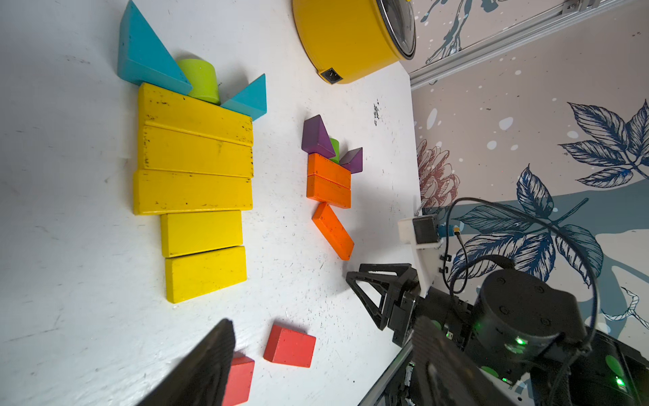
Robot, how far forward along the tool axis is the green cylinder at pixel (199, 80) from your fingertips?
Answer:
Looks like 15.3 centimetres.
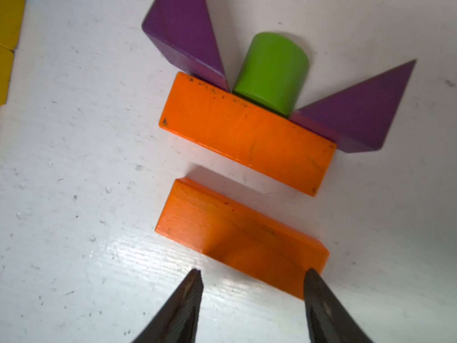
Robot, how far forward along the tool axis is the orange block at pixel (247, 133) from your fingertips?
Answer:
Looks like 3.3 centimetres.
